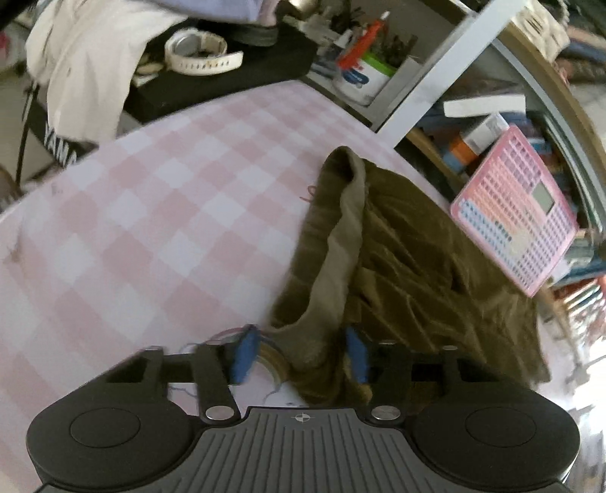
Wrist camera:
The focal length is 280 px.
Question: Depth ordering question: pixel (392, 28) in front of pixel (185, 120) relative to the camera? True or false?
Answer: false

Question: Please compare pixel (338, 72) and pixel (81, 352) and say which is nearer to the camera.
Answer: Pixel (81, 352) is closer.

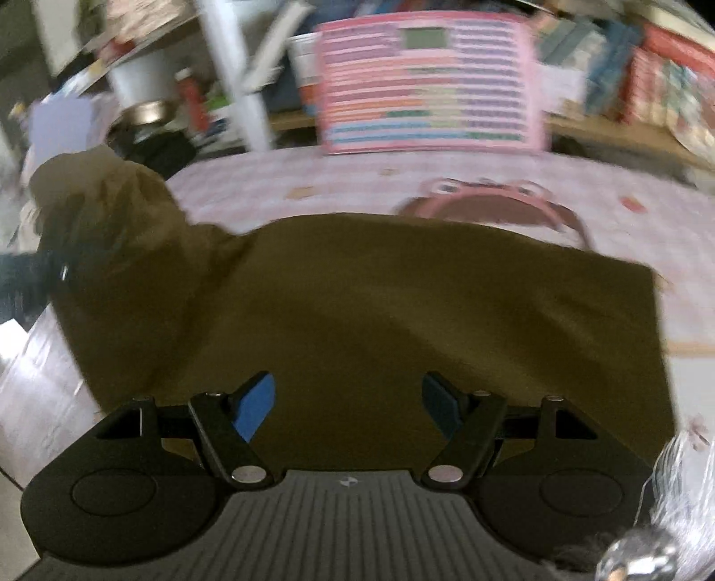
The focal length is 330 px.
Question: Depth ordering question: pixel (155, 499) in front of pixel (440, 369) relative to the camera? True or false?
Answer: true

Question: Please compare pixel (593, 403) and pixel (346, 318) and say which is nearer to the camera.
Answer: Pixel (593, 403) is closer.

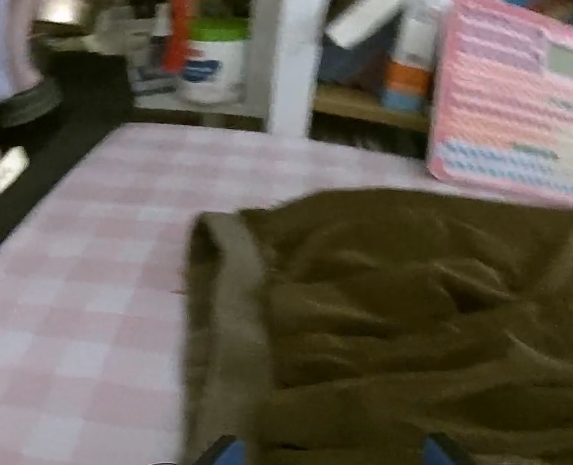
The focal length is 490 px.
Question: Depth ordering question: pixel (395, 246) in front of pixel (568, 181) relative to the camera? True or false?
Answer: true

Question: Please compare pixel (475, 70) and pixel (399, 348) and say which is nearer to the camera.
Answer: Pixel (399, 348) is closer.

